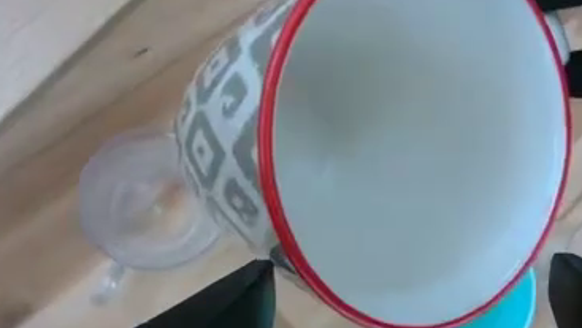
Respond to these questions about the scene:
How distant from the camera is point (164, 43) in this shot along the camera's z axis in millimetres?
364

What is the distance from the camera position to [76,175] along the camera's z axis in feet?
1.110

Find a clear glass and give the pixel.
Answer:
(145, 200)

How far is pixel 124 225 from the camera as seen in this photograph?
0.341 meters

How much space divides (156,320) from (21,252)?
0.284 metres

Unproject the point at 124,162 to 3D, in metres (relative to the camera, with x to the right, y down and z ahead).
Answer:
(-0.104, -0.001, 0.346)

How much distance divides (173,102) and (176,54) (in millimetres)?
33

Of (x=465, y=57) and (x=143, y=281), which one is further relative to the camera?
(x=143, y=281)

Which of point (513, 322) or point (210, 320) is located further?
point (513, 322)

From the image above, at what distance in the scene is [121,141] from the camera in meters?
0.348

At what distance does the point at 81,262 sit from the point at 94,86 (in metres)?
0.111

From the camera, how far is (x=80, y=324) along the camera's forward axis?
32.6 cm

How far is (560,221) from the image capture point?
43.3cm

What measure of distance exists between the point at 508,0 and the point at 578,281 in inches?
2.42

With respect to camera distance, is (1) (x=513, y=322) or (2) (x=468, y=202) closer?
(2) (x=468, y=202)

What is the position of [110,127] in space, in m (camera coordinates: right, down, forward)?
(-0.113, -0.023, 0.347)

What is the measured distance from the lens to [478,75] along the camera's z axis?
4.79 inches

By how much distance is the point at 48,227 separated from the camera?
1.082 feet
